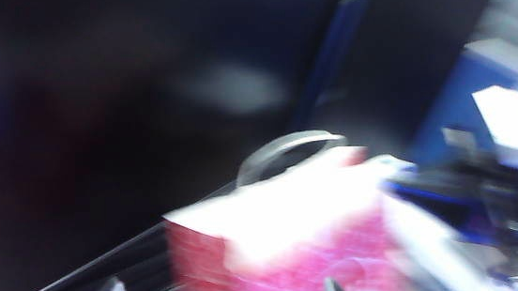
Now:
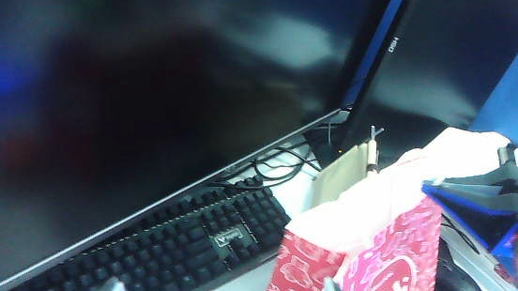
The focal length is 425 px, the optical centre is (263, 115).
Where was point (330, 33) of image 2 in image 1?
[273, 80]
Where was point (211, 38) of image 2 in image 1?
[157, 92]
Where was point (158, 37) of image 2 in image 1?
[104, 93]
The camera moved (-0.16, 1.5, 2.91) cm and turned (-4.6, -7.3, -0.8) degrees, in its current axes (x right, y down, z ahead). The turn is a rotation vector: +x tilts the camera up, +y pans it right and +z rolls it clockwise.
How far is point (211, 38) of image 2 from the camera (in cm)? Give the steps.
Match in image 1: (157, 92)
Lens distortion: small
Corrected for the turn = (157, 92) rotated by (4.6, 7.3, 0.8) degrees = (213, 57)
Shift in y = 57 - 38 = 19 px
Pixels from centre = 57 - 115 = -58 px
Depth = (focal length · move down - pixels from centre · move ahead) / shift = (425 · 1.5 - (-58) · 2.91) / 19 = (637.5 - (-168.78)) / 19 = 806.28 / 19 = 42.4 cm
